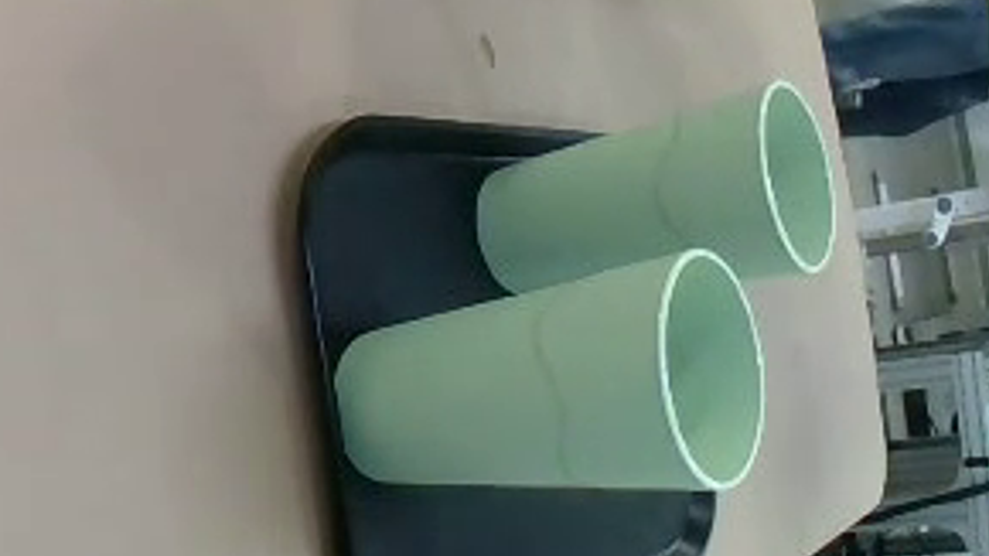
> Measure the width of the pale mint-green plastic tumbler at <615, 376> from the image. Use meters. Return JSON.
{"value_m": 0.072}
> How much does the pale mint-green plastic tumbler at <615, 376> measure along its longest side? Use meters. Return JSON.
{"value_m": 0.169}
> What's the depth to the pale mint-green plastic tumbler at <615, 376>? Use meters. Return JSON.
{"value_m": 0.409}
